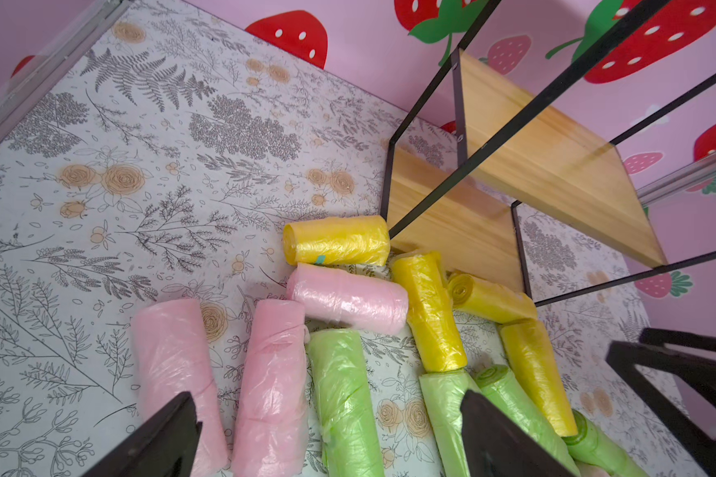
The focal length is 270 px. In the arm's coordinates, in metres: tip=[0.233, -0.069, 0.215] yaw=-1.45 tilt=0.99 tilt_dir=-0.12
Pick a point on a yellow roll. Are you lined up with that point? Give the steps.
Yellow roll: at (331, 240)
Spot straight below the gripper: (266, 399)
Gap right in the picture ≈ 0.058 m
Gap up in the picture ≈ 0.152 m
Picture right, in the arm's axes = (cos(yaw), sin(yaw)) = (cos(-1.45), sin(-1.45)) = (0.121, -0.993)
Picture up, in the arm's axes = (-sin(yaw), cos(yaw)) = (0.993, 0.121)
Move = gap right × picture right + gap up × picture up = 0.058 × (0.121, -0.993) + 0.152 × (0.993, 0.121) = (0.158, -0.039) m
New position = tip + move = (0.233, -0.069) + (0.158, -0.039) = (0.391, -0.108) m
Distance to move = √(0.158² + (-0.039)²) = 0.163 m
Lined up (within 0.02 m)? 0.163 ≥ 0.02, so no
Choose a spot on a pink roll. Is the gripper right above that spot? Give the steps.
Pink roll: at (167, 327)
Spot straight below the gripper: (266, 399)
Gap right in the picture ≈ -0.086 m
Gap up in the picture ≈ 0.049 m
Picture right, in the arm's axes = (cos(yaw), sin(yaw)) = (cos(-1.45), sin(-1.45)) = (0.121, -0.993)
Picture up, in the arm's axes = (-sin(yaw), cos(yaw)) = (0.993, 0.121)
Move = gap right × picture right + gap up × picture up = -0.086 × (0.121, -0.993) + 0.049 × (0.993, 0.121) = (0.038, 0.091) m
New position = tip + move = (0.233, -0.069) + (0.038, 0.091) = (0.271, 0.022) m
Distance to move = √(0.038² + 0.091²) = 0.099 m
Lined up (within 0.02 m)? 0.099 ≥ 0.02, so no
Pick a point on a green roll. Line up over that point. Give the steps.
Green roll: at (342, 394)
Spot straight below the gripper: (266, 399)
Gap right in the picture ≈ 0.069 m
Gap up in the picture ≈ 0.004 m
Picture right, in the arm's axes = (cos(yaw), sin(yaw)) = (cos(-1.45), sin(-1.45)) = (0.121, -0.993)
Picture up, in the arm's axes = (-sin(yaw), cos(yaw)) = (0.993, 0.121)
Move = gap right × picture right + gap up × picture up = 0.069 × (0.121, -0.993) + 0.004 × (0.993, 0.121) = (0.012, -0.068) m
New position = tip + move = (0.233, -0.069) + (0.012, -0.068) = (0.245, -0.137) m
Distance to move = √(0.012² + (-0.068)²) = 0.069 m
Lined up to begin with (within 0.02 m)? 0.069 ≥ 0.02, so no
